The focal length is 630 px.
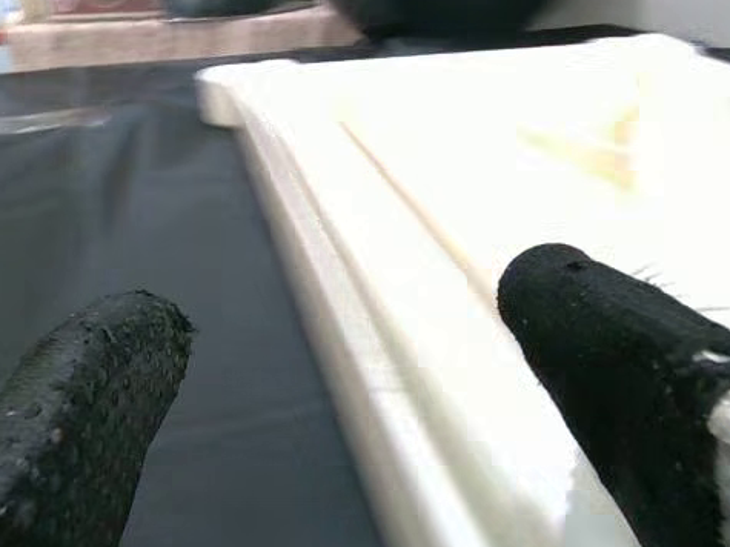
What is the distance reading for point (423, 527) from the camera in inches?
5.95

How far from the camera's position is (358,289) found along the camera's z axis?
0.23m

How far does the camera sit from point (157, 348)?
0.301ft

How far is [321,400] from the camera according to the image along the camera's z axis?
200mm

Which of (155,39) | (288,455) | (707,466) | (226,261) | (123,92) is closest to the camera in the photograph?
(707,466)

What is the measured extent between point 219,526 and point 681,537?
4.72 inches

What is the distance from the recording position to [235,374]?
0.21 meters

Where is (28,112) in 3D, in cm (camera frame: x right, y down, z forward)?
(-26.4, -12.6, 47.3)

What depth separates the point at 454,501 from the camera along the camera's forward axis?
14.4 centimetres

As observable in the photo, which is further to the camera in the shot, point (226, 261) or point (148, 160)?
point (148, 160)

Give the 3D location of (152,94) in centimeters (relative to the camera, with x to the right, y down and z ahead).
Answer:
(-18.1, -15.3, 52.0)

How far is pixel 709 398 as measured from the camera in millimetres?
63

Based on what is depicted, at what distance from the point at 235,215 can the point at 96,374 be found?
248mm

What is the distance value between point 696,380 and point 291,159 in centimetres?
27.6

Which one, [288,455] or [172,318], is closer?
[172,318]

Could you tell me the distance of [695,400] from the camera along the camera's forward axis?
6.4 centimetres

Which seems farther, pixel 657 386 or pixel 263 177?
pixel 263 177

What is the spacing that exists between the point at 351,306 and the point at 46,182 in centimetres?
22.8

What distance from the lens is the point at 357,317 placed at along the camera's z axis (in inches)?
8.54

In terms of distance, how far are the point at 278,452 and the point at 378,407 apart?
0.103 feet

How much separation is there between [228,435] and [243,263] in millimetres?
103

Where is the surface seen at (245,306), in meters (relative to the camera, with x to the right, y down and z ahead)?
(-0.047, 0.013, 0.245)

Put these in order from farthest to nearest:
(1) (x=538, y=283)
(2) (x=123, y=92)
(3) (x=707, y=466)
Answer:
(2) (x=123, y=92) → (1) (x=538, y=283) → (3) (x=707, y=466)
